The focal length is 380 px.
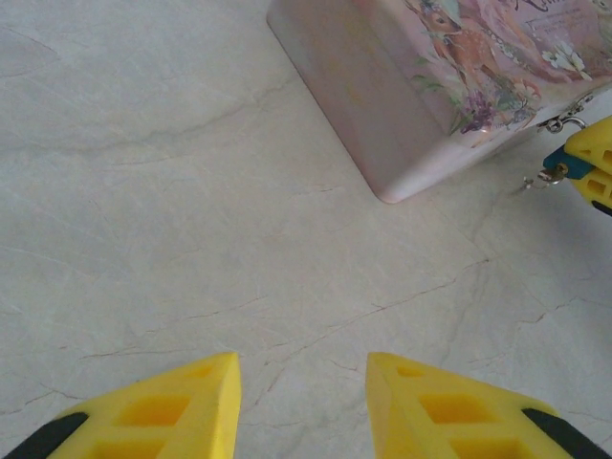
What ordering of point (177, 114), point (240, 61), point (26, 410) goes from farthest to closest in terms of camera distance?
point (240, 61) → point (177, 114) → point (26, 410)

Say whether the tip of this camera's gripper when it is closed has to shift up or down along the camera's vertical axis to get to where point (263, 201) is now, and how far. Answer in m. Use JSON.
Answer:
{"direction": "up", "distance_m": 0.052}

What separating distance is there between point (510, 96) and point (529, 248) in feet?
0.451

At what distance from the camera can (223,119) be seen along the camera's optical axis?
23.3 cm

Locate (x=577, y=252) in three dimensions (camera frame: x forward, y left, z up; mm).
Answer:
(299, -223, -18)

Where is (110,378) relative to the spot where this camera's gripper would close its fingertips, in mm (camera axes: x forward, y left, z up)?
(70, 84, -30)

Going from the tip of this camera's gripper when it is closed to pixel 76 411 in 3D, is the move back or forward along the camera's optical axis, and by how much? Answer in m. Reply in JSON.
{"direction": "back", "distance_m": 0.027}

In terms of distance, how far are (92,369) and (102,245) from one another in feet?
0.188

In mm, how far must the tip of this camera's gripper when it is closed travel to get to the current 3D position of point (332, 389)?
113

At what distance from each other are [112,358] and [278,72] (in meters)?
0.206

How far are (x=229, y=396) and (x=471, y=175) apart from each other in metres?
0.268

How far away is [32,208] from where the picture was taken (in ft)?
0.583

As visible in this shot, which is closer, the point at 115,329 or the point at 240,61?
the point at 115,329

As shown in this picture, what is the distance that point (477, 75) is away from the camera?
0.628ft

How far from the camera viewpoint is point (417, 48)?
7.18 inches

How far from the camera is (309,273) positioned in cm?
21.4

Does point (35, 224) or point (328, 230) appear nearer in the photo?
point (35, 224)

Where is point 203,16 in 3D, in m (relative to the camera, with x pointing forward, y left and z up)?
(0.259, 0.068, 0.149)

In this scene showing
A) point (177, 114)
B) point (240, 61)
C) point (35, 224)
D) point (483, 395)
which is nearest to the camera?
point (483, 395)

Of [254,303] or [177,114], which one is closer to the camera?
[254,303]

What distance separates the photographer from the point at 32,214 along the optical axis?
0.177 metres

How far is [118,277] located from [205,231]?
48 millimetres

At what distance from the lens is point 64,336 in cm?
16.3

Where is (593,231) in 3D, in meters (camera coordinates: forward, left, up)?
(0.316, -0.249, -0.001)

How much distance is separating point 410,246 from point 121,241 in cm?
17.2

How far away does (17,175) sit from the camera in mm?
181

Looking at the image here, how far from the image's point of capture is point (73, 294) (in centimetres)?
17.0
